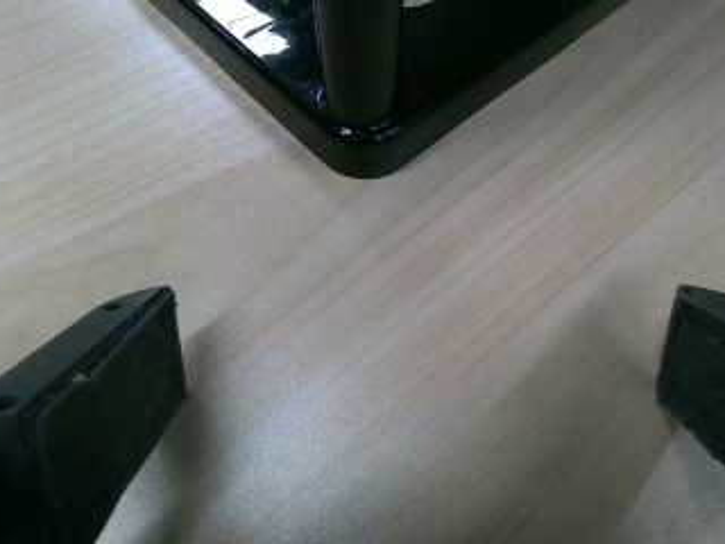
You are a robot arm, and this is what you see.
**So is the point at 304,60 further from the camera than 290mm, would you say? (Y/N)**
N

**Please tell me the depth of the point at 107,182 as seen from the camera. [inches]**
4.7in

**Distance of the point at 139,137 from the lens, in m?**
0.126m

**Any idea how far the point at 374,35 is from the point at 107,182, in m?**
0.074m

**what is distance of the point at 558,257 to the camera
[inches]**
4.3in

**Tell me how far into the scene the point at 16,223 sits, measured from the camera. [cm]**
11.5cm

